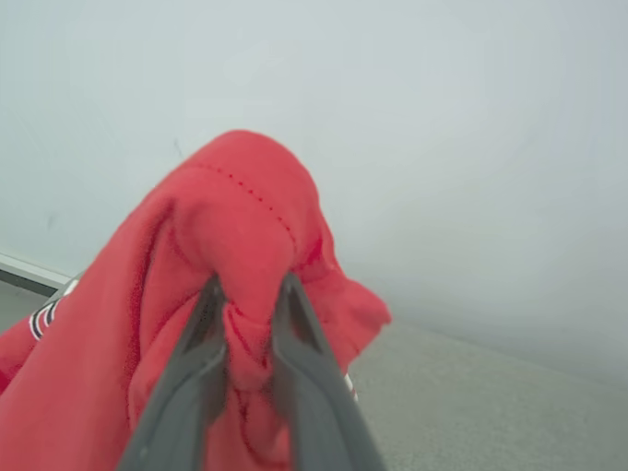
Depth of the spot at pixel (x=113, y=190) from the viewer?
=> 49 cm.
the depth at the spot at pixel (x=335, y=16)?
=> 38 cm.
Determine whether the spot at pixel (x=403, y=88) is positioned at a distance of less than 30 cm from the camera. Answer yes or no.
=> No.
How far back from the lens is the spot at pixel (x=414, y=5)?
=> 37 cm.
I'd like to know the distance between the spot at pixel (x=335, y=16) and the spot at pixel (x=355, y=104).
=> 7 cm.
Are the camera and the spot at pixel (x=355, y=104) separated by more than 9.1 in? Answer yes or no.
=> Yes.
